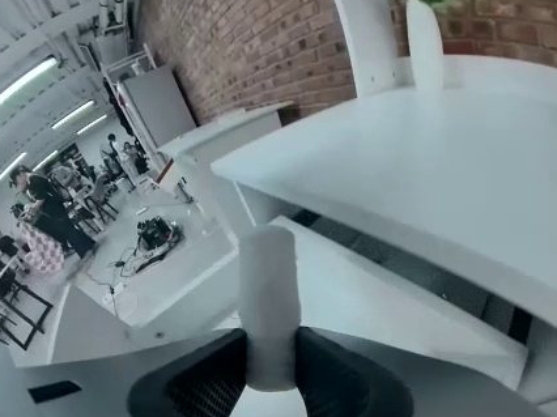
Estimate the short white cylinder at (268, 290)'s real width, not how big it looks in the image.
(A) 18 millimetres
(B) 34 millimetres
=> (B)
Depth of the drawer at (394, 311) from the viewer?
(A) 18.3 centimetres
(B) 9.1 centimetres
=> (A)
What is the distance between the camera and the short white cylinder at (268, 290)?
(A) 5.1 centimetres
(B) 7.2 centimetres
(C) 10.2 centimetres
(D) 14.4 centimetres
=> (C)
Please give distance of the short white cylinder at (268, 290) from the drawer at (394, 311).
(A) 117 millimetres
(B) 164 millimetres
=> (B)
